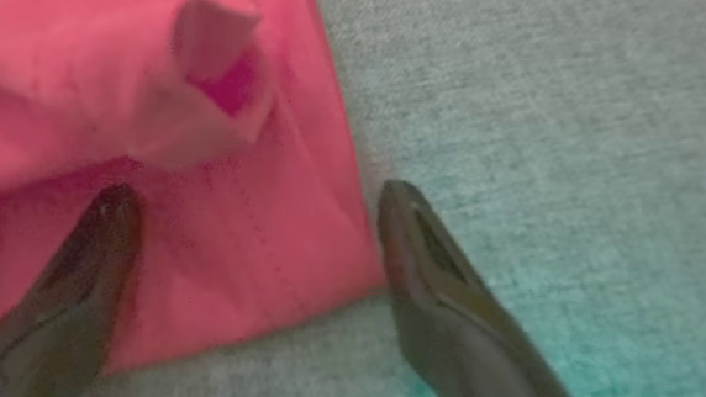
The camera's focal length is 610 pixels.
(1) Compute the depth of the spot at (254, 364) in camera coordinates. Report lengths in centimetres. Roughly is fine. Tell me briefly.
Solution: I'd say 9 centimetres.
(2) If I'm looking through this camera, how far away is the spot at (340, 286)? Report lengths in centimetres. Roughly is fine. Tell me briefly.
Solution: Roughly 9 centimetres from the viewpoint.
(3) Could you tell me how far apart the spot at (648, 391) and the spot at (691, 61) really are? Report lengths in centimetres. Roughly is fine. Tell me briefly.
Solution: The distance is about 6 centimetres.
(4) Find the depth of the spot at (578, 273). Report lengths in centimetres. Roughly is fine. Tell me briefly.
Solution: About 10 centimetres.
